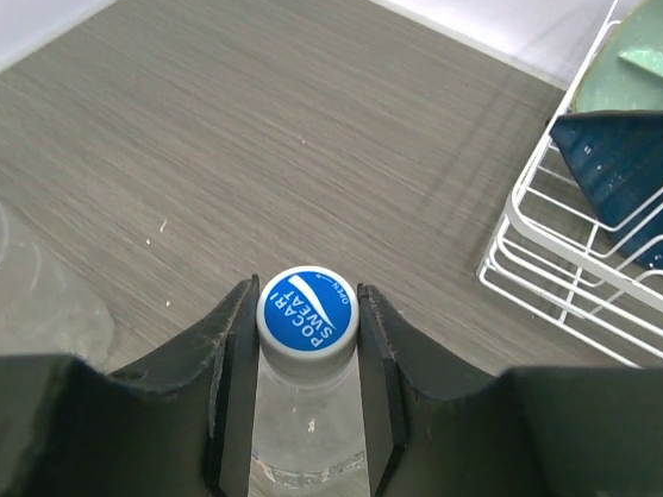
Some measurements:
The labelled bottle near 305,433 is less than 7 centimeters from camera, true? no
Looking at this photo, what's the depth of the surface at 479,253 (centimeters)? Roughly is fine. Maybe 38 centimeters.
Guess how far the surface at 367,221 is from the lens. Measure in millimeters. Close to 383 millimeters.
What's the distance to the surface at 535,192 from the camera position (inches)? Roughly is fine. That's 15 inches.
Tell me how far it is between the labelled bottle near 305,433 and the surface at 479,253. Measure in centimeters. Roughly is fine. About 26 centimeters apart.
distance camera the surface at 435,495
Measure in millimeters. The depth is 63 millimeters.
